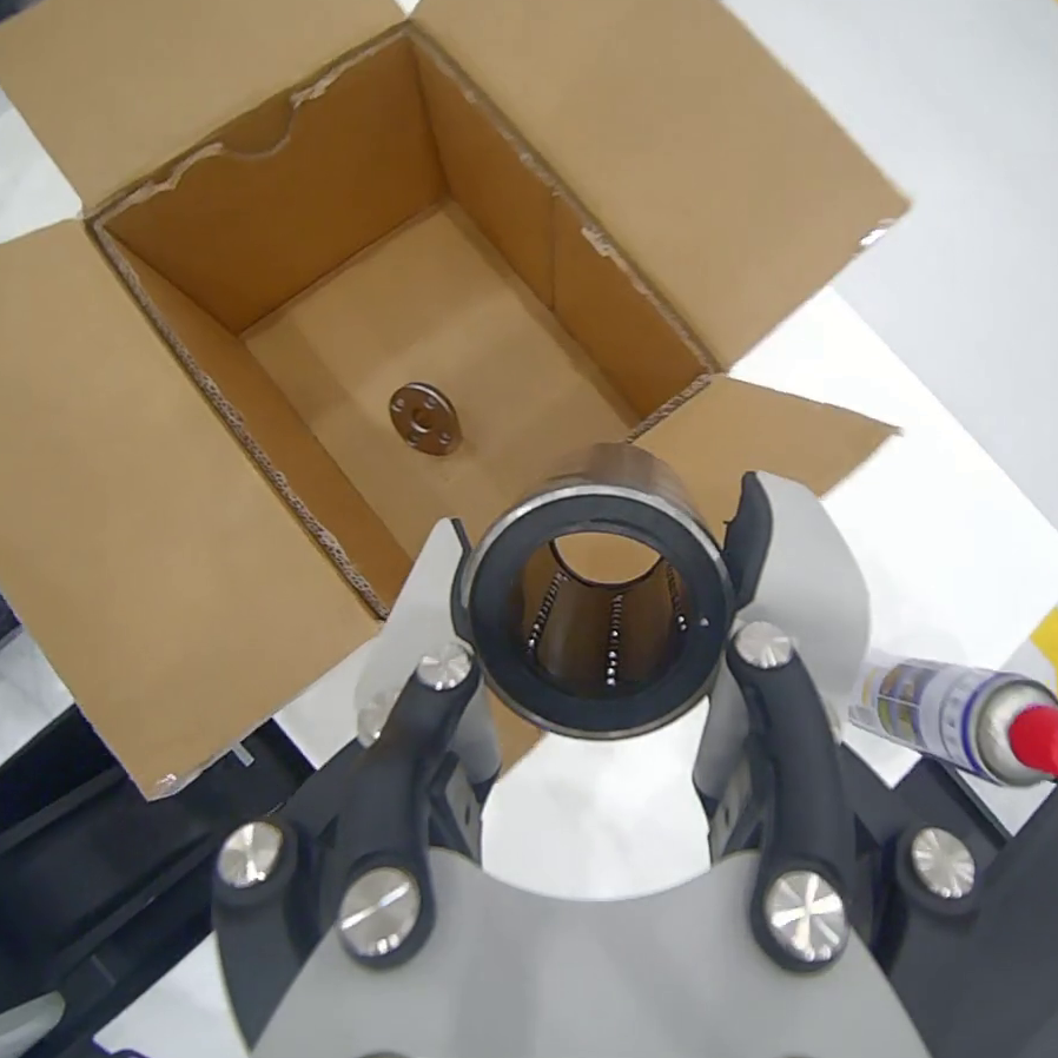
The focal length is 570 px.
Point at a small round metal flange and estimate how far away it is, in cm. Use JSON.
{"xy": [425, 420], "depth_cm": 43.6}
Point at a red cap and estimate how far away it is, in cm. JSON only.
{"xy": [1057, 745], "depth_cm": 27.1}
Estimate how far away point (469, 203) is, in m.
0.462
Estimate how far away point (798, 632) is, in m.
0.093
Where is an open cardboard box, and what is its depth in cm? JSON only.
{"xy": [14, 401], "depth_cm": 26.5}
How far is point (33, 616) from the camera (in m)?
0.238
